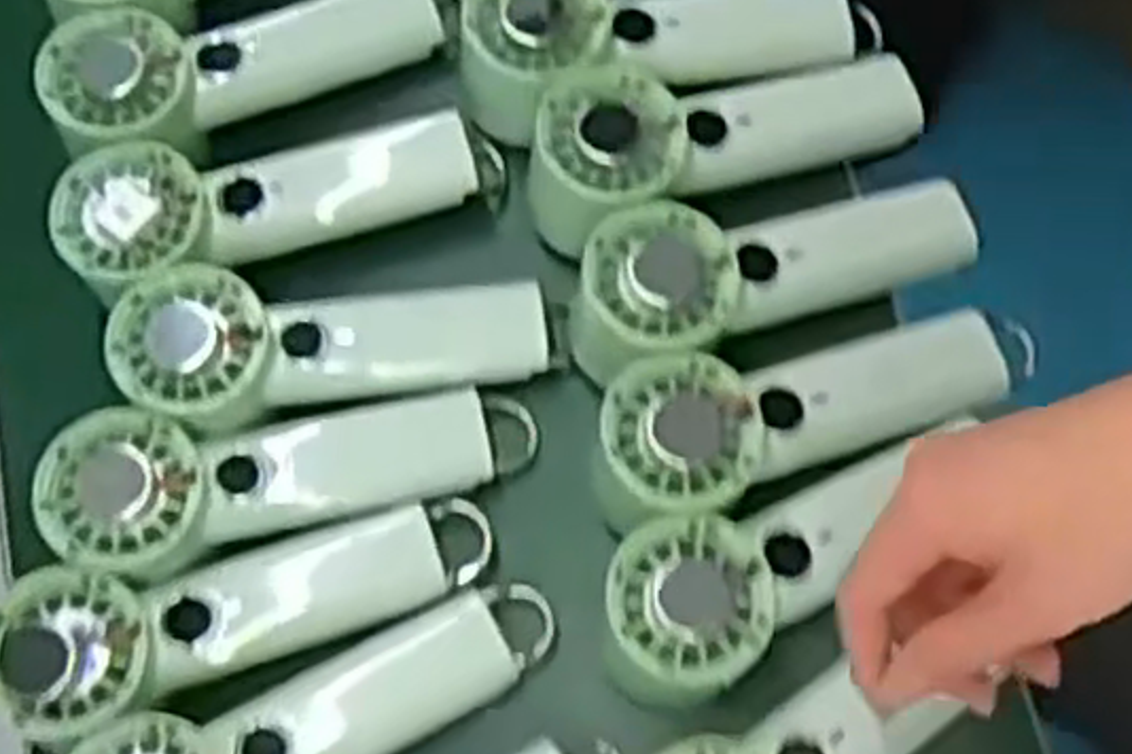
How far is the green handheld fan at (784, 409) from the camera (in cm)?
60.7
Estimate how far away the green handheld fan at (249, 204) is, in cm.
63.6
